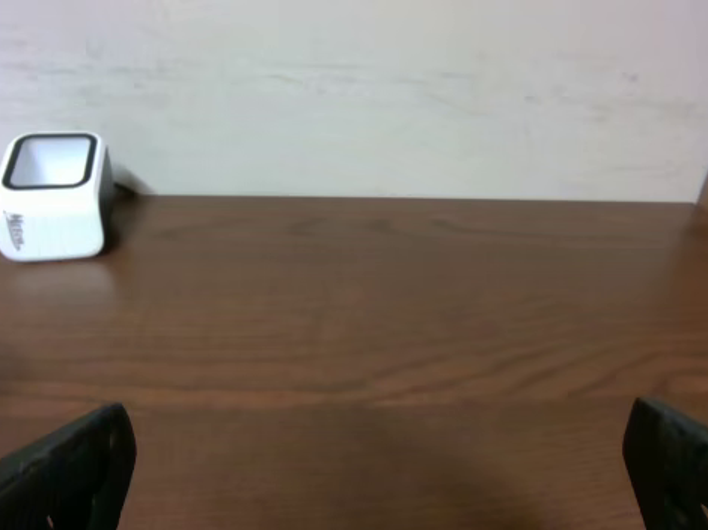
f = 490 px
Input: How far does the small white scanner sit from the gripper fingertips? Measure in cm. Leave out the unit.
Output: 43.9
